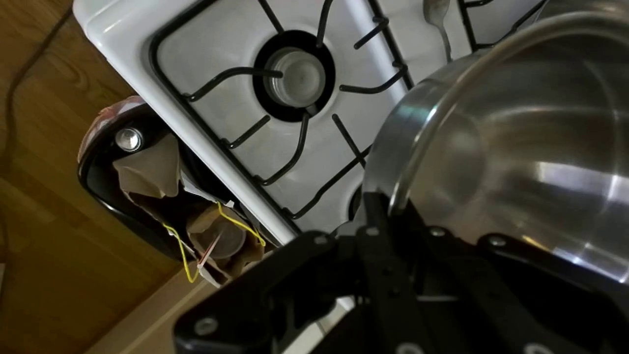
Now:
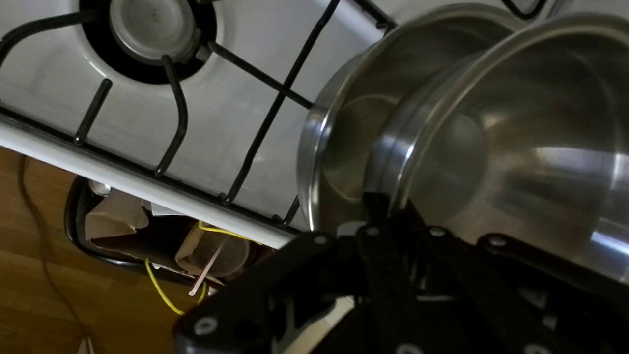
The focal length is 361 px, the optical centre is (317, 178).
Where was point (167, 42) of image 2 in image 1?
[302, 97]
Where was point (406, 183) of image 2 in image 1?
moved
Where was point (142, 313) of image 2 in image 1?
[70, 257]
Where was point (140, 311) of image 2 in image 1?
[69, 256]
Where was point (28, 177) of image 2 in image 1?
[20, 90]
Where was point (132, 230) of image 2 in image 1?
[160, 195]
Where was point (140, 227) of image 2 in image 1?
[168, 195]
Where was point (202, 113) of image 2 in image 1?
[295, 148]
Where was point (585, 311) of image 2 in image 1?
on the gripper
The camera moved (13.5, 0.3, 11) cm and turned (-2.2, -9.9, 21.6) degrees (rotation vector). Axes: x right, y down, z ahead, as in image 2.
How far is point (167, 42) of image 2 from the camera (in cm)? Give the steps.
Same point in image 1: (302, 97)
Lens distortion: small
With the camera's turn undone = (302, 97) rotated by (2.2, 9.9, -21.6) degrees = (331, 82)
Parallax in x = 331 − 167 = 164 px
Pixels from centre = 331 − 317 = 14 px
Depth = (focal length × move right − pixels from centre × move ahead) / parallax = (361 × 13.5 − 14 × 11) / 164 = (4873.5 − 154) / 164 = 4719.5 / 164 = 28.8 cm
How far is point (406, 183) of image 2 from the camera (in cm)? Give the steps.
Same point in image 1: it moved, so can't triangulate
Depth ≈ 14.4 cm
